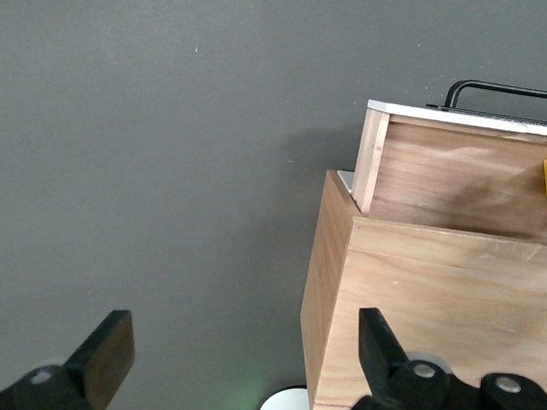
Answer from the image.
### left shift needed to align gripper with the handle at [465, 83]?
No

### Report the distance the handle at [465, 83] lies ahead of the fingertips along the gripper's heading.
249 mm

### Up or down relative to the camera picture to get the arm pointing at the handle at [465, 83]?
Up

